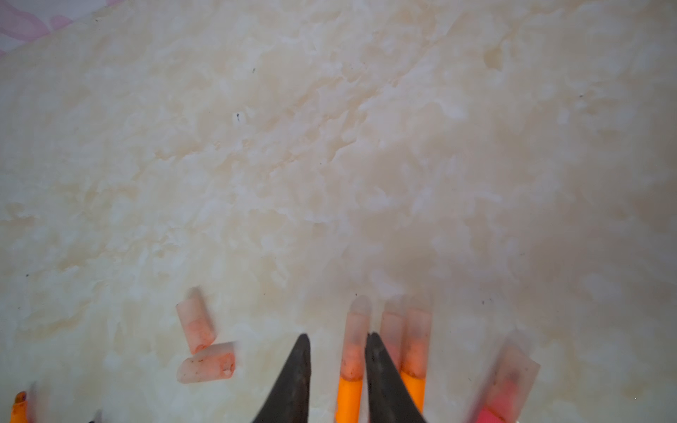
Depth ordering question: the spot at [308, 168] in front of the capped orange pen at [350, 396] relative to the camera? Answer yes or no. No
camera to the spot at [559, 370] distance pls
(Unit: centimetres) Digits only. 14.0
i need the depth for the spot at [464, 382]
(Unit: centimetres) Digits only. 14.7
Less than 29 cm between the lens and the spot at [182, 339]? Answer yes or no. Yes
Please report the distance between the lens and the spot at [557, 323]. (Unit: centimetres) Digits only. 14.5
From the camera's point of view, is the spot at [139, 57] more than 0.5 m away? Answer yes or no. No
